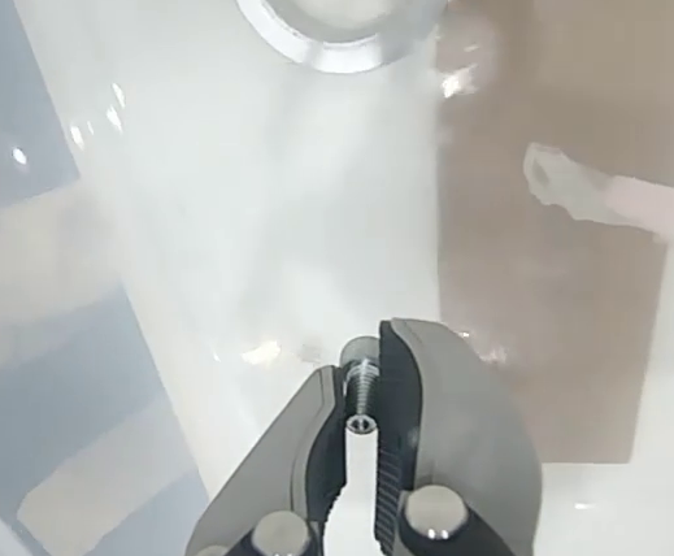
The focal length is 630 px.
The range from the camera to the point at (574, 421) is 19.9 cm.
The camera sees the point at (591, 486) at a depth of 21.1 cm.
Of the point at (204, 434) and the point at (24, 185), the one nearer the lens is the point at (24, 185).
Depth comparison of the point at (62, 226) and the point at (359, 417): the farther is the point at (62, 226).
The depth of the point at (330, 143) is 16.7 cm.
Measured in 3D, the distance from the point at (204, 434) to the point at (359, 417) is 11.6 cm.
